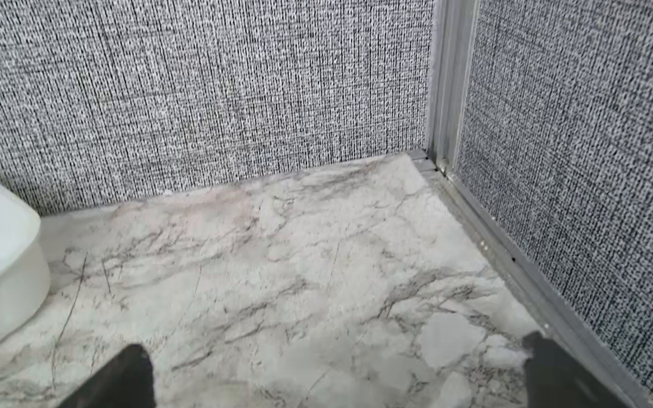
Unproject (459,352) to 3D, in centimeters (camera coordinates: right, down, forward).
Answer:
(10.4, 10.6, 31.5)

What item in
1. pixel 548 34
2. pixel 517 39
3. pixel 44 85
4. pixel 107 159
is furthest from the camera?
pixel 107 159

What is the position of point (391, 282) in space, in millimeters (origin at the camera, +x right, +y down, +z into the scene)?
(61, 65, 369)

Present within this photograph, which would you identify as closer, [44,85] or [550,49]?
[550,49]

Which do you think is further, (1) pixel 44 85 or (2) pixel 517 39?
(1) pixel 44 85

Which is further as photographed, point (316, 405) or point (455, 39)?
point (455, 39)

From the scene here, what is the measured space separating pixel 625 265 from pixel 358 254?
0.759 ft

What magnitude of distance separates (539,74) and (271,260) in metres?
0.322

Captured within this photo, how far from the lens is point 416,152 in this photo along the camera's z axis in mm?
571

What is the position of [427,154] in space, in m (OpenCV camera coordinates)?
(0.155, -0.073, 0.582)

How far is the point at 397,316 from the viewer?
343 millimetres

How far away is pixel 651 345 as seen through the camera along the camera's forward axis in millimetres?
319

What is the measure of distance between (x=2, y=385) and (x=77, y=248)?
0.138m

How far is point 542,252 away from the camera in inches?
16.71

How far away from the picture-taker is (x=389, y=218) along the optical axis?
17.13 inches

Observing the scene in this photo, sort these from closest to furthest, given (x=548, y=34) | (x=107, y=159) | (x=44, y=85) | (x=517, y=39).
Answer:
(x=548, y=34)
(x=517, y=39)
(x=44, y=85)
(x=107, y=159)

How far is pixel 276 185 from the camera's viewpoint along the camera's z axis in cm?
49.7

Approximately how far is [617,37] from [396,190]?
0.260 metres

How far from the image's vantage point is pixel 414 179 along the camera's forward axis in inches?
19.27

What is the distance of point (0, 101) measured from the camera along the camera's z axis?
1.421 ft

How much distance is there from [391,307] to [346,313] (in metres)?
0.040

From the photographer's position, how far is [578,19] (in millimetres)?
311

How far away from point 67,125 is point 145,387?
1.519ft
